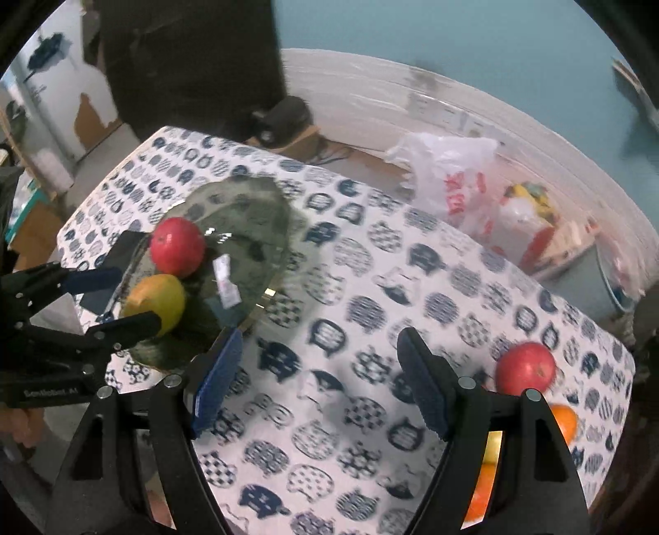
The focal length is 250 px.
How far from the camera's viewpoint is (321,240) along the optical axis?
0.273 m

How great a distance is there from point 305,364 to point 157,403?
0.586 feet

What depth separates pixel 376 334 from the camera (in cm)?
24.1

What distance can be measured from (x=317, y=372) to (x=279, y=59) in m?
0.992

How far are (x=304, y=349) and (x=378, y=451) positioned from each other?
0.128m

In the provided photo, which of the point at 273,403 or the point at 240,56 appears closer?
the point at 273,403

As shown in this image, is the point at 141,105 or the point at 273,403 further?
the point at 141,105

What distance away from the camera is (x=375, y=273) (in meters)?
0.266

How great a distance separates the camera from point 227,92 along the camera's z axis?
0.642 metres

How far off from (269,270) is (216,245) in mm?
98

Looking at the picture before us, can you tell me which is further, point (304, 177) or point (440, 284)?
point (304, 177)

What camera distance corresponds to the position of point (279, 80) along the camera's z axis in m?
0.767

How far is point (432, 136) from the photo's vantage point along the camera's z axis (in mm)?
566

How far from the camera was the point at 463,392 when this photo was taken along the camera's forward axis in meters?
0.061

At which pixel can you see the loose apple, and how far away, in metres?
(525, 368), 0.163 metres

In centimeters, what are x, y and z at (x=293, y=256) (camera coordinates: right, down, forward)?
(-2.7, -1.1, 27.3)

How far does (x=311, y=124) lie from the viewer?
0.895m

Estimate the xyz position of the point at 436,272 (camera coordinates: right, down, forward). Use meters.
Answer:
(0.131, 0.006, 0.262)
